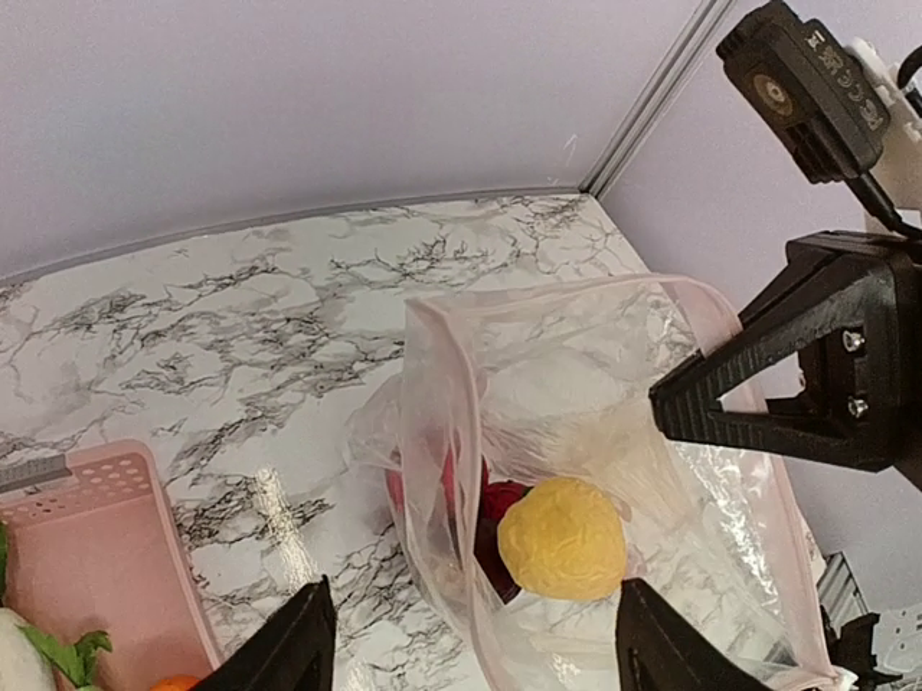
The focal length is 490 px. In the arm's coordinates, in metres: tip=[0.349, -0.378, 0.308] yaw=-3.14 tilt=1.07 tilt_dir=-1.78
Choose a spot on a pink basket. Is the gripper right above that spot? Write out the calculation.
Pink basket: pixel (97, 560)
Spot straight below the gripper: (341, 630)
Error right in the picture: about -0.200 m
Error up in the picture: about 0.017 m
Picture right, in the arm's axes = (cos(yaw), sin(yaw)) = (cos(-3.14), sin(-3.14)) = (-1.000, -0.002)
Picture up, in the arm's axes = (-sin(yaw), cos(yaw)) = (0.002, -1.000)
Move = error right * picture right + error up * picture up = -0.200 * (-1.000, -0.002) + 0.017 * (0.002, -1.000) = (0.200, -0.017) m
Goal = tip + move = (0.349, -0.378) + (0.200, -0.017) = (0.549, -0.395) m
Distance to move = sqrt(0.200^2 + (-0.017)^2) = 0.201 m
Lined up (within 0.02 m)? 0.201 >= 0.02, so no
